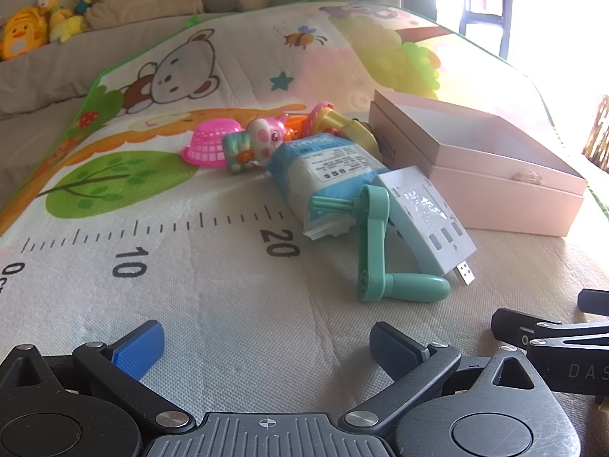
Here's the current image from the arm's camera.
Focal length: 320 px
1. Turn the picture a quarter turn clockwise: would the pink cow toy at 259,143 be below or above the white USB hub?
above
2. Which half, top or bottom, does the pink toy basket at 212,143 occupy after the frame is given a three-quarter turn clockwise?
bottom
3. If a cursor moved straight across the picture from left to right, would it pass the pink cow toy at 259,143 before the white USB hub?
yes
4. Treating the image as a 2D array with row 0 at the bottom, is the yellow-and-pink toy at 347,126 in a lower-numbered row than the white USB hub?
no
